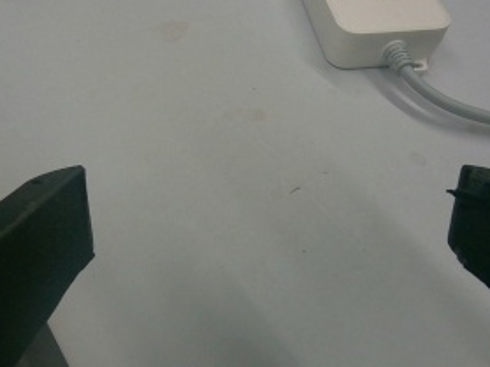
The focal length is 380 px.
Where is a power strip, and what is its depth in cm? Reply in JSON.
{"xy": [373, 4], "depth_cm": 22.7}
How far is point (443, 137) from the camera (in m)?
0.211
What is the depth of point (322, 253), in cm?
17.3
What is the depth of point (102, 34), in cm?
24.8
